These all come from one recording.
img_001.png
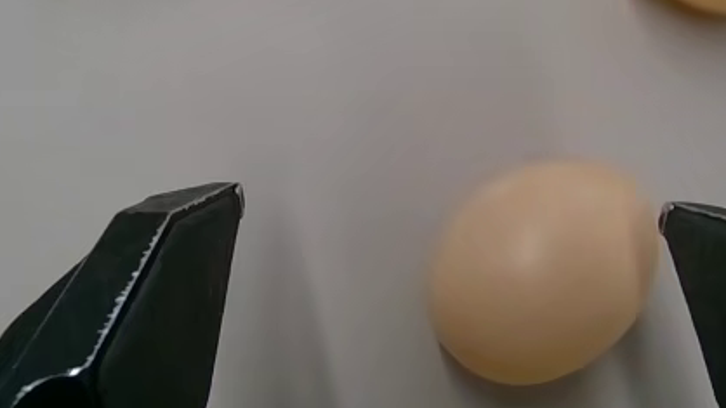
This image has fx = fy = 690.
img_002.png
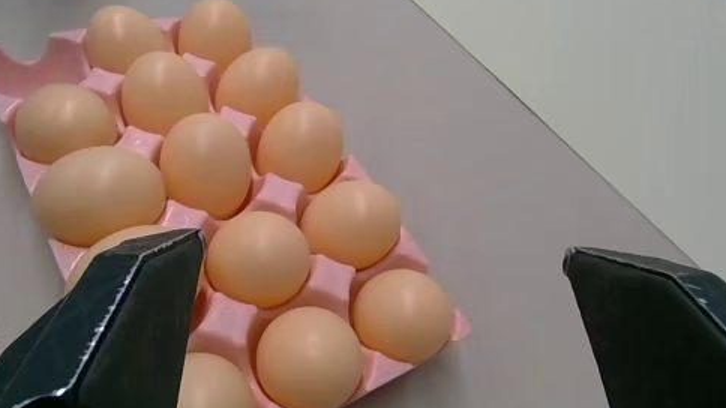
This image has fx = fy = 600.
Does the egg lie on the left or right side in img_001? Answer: right
